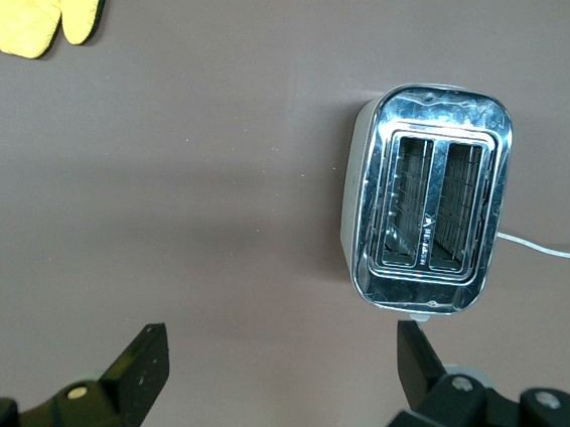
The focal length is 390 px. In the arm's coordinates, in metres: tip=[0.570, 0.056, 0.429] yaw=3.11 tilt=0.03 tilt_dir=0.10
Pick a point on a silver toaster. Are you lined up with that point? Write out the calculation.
Silver toaster: pixel (430, 154)
Where the gripper would land: (306, 192)
Offset right in the image ≈ 0.135 m
Offset up in the image ≈ 0.062 m
Image right, in the arm's axes = (cos(yaw), sin(yaw)) = (cos(3.11), sin(3.11)) = (-1.000, 0.032)
Image up, in the arm's axes = (-sin(yaw), cos(yaw)) = (-0.032, -1.000)
Move = offset right * image right + offset up * image up = 0.135 * (-1.000, 0.032) + 0.062 * (-0.032, -1.000) = (-0.137, -0.058) m
New position = tip + move = (0.570, 0.056) + (-0.137, -0.058) = (0.433, -0.002) m
Length of the move = sqrt((-0.137)^2 + (-0.058)^2) = 0.149 m
Lined up (within 0.02 m)? 0.149 >= 0.02, so no
